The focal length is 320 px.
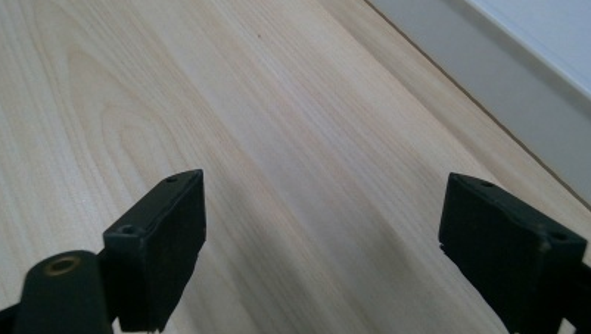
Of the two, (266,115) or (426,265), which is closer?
(426,265)

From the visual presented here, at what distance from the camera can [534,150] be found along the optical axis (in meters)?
0.134

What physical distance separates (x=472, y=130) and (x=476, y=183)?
6.5 centimetres

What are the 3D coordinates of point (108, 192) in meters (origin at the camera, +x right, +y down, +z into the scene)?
(-0.076, 0.010, 0.128)

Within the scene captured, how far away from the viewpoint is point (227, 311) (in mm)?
113

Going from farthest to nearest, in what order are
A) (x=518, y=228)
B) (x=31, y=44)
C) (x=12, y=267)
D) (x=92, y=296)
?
(x=31, y=44) > (x=12, y=267) > (x=518, y=228) > (x=92, y=296)

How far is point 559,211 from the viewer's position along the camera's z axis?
0.422 ft

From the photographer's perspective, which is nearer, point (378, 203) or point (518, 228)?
point (518, 228)

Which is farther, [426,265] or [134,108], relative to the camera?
[134,108]

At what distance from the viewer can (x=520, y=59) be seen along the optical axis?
0.382ft

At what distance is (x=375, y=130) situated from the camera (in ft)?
0.457

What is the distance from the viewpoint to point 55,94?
144mm

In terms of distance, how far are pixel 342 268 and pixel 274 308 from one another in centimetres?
2.8

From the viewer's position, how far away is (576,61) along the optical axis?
0.152 m

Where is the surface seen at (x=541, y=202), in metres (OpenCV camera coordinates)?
(0.099, 0.014, 0.130)

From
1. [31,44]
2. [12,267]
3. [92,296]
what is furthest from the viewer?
[31,44]

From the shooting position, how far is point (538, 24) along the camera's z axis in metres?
0.161

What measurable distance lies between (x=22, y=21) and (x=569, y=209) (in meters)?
0.266

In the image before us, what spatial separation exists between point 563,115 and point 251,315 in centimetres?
13.3

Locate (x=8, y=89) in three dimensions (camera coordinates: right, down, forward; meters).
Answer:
(-0.133, -0.036, 0.145)

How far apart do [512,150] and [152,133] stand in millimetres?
155

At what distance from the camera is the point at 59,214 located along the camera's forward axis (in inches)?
4.90

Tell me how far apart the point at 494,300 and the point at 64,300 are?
0.290ft
